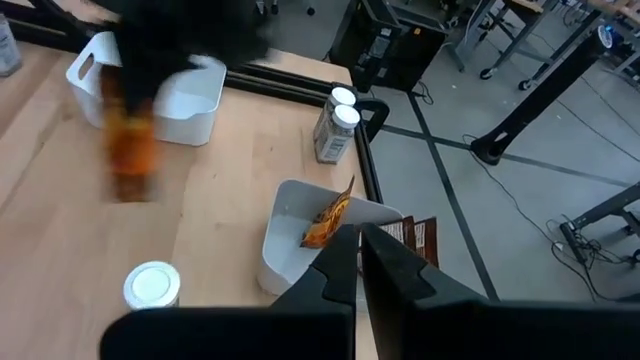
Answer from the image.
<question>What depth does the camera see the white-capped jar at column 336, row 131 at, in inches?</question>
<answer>21.1 inches.</answer>
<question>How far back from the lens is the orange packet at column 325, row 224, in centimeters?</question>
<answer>43.3 centimeters.</answer>
